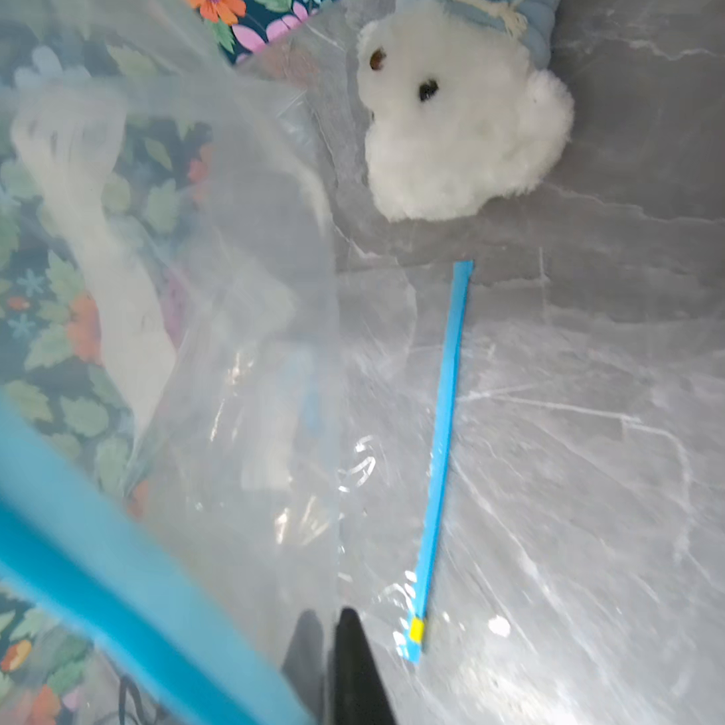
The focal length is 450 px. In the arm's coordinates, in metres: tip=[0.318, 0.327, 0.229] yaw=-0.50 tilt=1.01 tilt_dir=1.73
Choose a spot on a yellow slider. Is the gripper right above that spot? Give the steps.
Yellow slider: pixel (415, 629)
Spot straight below the gripper: (597, 562)
Gap right in the picture ≈ -0.118 m
Gap up in the picture ≈ -0.049 m
Picture right, in the arm's axes = (cos(yaw), sin(yaw)) = (cos(-0.50), sin(-0.50)) = (0.878, -0.479)
Picture up, in the arm's axes = (-sin(yaw), cos(yaw)) = (0.479, 0.878)
Move = gap right · picture right + gap up · picture up = -0.118 · (0.878, -0.479) + (-0.049) · (0.479, 0.878) = (-0.127, 0.013) m
Goal = tip + move = (0.318, 0.327) + (-0.127, 0.013) = (0.191, 0.340) m
Distance to move = √((-0.127)² + 0.013²) = 0.128 m
Lined up (within 0.02 m)? 0.128 ≥ 0.02, so no
